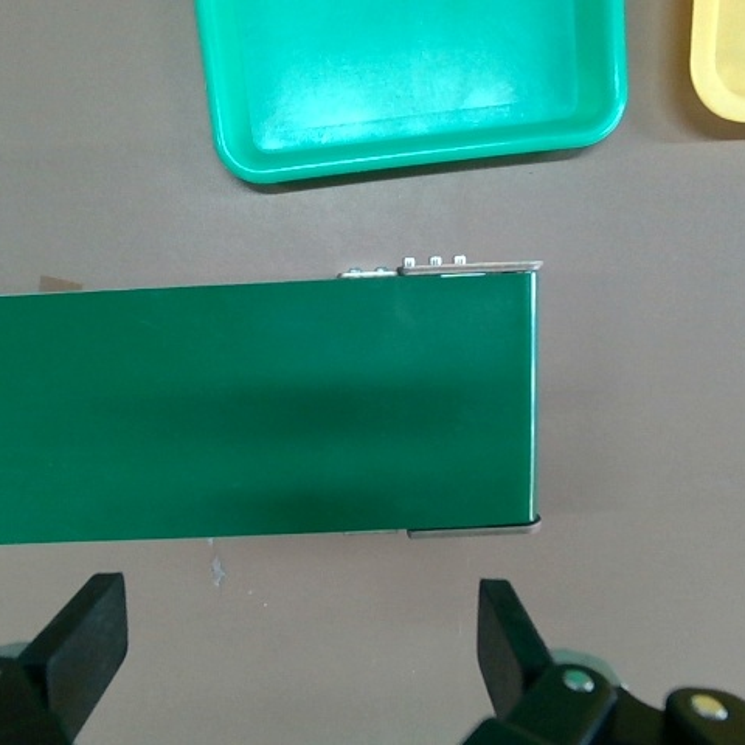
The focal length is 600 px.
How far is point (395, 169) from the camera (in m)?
0.39
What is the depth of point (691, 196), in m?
0.39
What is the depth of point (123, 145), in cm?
39.0
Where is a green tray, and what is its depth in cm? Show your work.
Location: (323, 89)
Endpoints: (208, 91), (626, 91)
Span in pixels = 626 − 208 = 418 px
True span ≈ 25.3 cm
Depth = focal length × true span ÷ span in pixels = 600 × 25.3 ÷ 418 = 36.3 cm
